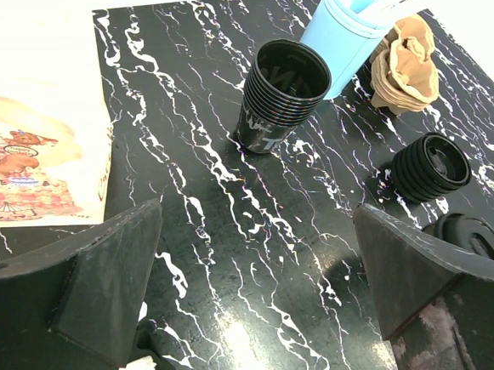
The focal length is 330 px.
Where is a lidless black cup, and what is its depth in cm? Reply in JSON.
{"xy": [431, 167], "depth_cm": 44.8}
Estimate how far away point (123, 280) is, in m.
0.107
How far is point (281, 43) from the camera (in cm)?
37.7
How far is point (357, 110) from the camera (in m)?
0.570
